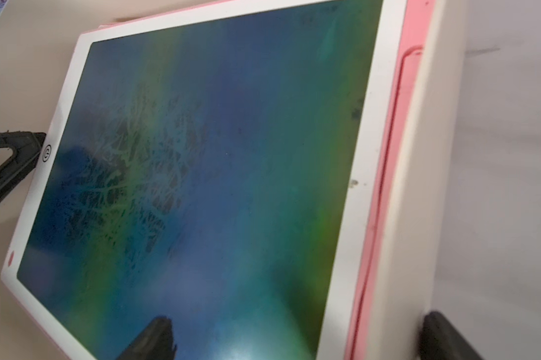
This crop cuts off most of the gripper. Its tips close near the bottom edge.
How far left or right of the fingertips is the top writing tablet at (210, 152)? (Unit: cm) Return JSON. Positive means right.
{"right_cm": -4}
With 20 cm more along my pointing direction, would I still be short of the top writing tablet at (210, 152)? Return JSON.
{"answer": false}
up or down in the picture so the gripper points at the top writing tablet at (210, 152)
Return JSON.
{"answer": "up"}
